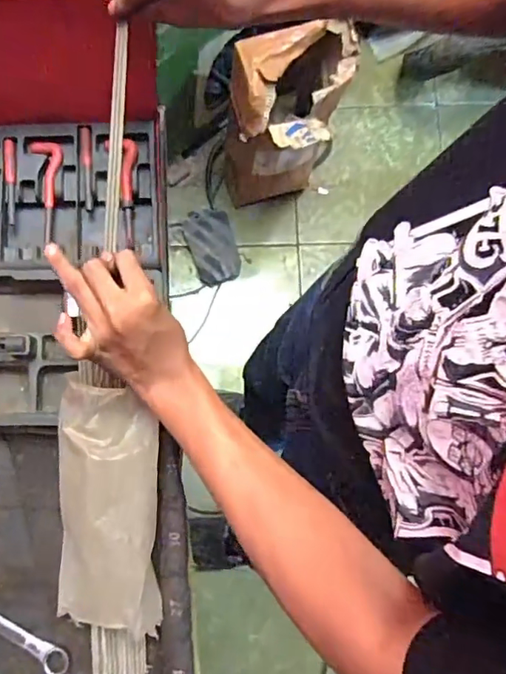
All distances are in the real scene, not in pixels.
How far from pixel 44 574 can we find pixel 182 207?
1039 millimetres

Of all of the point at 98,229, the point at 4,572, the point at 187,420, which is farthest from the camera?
the point at 98,229

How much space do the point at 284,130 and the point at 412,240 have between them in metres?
0.767

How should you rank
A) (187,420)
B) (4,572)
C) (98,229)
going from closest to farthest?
(187,420) < (4,572) < (98,229)

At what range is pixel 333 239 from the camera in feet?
4.600

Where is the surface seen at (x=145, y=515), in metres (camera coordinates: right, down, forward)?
(-0.098, 0.158, 0.452)

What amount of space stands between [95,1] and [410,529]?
1.571 feet

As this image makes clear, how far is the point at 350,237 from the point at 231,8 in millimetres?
1042

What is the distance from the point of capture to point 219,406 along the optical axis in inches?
16.81

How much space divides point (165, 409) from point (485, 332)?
24.6 cm

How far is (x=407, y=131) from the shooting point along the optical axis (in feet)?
4.863

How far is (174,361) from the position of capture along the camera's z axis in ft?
1.417

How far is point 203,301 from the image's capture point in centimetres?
133.9

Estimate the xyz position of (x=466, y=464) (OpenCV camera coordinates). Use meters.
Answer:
(0.107, 0.067, 0.299)

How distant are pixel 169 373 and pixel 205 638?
1.010m

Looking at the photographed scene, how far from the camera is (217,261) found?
4.337ft

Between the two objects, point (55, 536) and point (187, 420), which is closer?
point (187, 420)

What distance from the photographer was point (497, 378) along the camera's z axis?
26.8 centimetres

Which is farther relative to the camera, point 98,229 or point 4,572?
point 98,229

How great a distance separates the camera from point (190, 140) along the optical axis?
1.333 m

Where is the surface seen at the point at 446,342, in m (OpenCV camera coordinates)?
(0.095, 0.003, 0.292)

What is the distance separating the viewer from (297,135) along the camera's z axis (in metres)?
1.030

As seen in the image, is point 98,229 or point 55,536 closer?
point 55,536
